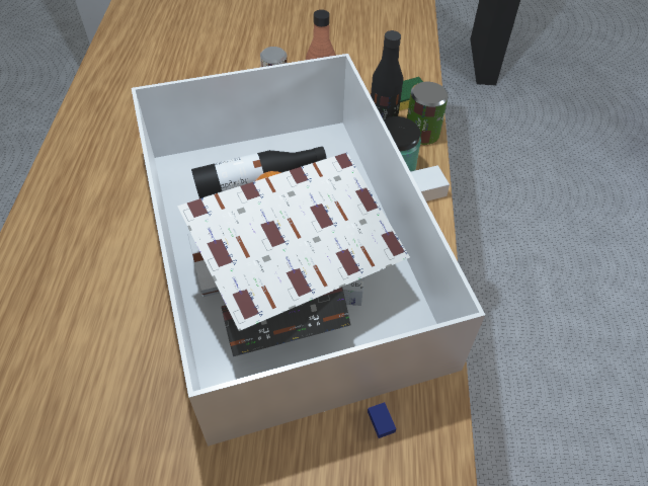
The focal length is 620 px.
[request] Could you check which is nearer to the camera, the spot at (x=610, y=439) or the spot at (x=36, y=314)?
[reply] spot at (x=36, y=314)
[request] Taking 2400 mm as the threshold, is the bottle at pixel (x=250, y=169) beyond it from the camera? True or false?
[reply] false
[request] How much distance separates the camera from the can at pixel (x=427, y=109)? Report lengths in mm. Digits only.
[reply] 1202
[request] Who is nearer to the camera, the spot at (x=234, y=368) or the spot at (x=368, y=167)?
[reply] spot at (x=234, y=368)
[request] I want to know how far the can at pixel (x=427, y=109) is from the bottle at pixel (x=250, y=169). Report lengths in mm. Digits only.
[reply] 376
